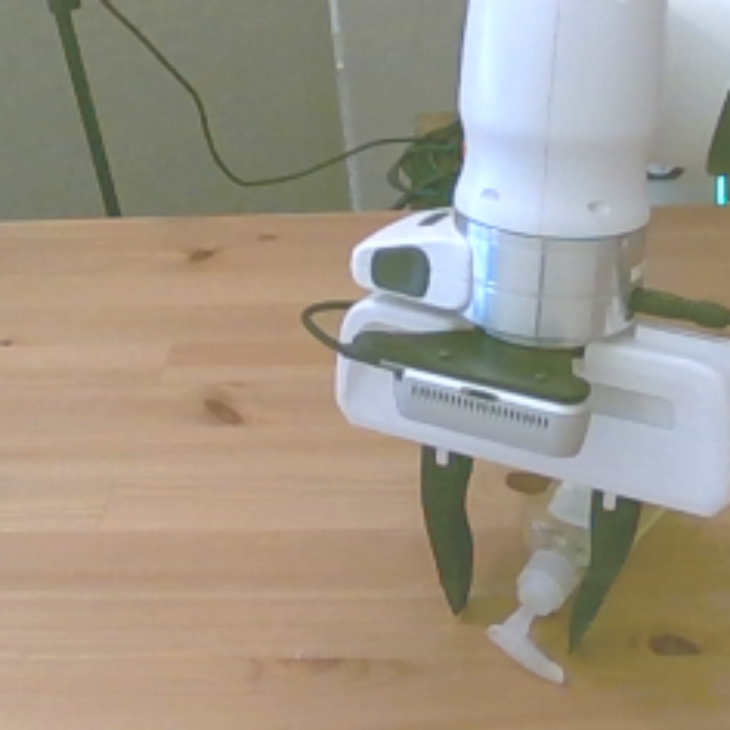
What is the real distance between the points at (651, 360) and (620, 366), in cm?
1.5
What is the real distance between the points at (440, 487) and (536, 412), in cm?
7.7
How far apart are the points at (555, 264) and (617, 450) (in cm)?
9.7
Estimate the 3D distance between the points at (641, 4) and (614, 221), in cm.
8.9
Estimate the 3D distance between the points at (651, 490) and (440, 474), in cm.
11.1
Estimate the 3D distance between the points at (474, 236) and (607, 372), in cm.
8.6
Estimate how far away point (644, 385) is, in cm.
53.0
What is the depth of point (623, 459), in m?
0.546
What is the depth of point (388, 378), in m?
0.588
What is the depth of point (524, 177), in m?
0.498
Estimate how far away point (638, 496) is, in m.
0.558
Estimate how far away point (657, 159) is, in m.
0.585
